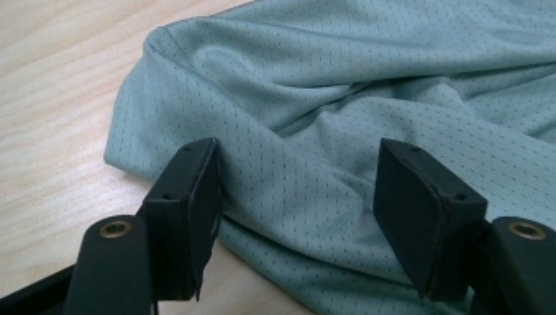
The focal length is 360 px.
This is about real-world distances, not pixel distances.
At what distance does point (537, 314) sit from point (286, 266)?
0.179 ft

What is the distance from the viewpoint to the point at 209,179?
0.086 m

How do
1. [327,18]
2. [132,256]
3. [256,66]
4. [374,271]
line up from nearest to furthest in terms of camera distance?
[132,256], [374,271], [256,66], [327,18]

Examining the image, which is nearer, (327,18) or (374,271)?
(374,271)

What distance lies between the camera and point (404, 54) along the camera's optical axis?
108mm

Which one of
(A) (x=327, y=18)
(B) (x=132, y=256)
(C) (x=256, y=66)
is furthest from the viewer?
(A) (x=327, y=18)

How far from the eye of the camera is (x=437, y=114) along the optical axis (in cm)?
10.3

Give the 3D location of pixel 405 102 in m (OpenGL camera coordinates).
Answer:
(0.038, 0.016, -0.106)

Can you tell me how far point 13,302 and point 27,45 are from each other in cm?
13.0

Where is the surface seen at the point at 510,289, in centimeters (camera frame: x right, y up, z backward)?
(3.4, -2.0, -5.4)

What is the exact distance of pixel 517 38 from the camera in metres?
0.128

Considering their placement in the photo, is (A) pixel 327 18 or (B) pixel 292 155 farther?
(A) pixel 327 18

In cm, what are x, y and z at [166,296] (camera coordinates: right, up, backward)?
(-2.4, -2.9, -7.5)

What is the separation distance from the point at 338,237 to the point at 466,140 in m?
0.046

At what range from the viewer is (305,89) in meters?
0.111

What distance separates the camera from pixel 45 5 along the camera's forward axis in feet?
0.518

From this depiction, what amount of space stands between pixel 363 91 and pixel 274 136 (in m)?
0.038

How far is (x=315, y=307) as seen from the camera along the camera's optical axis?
0.089m

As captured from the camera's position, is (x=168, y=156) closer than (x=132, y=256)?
No

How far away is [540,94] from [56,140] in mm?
170

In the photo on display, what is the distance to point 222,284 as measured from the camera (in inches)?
4.21

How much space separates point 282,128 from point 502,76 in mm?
78

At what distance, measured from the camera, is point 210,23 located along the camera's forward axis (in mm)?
108
